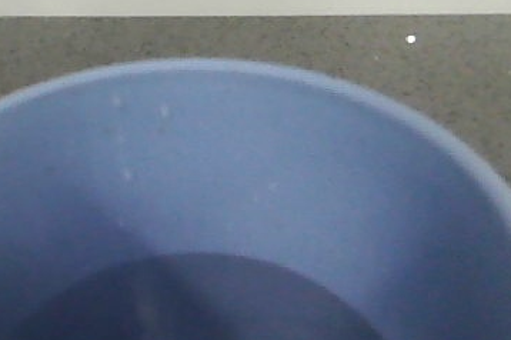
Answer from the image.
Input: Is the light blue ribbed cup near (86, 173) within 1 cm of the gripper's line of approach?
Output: no
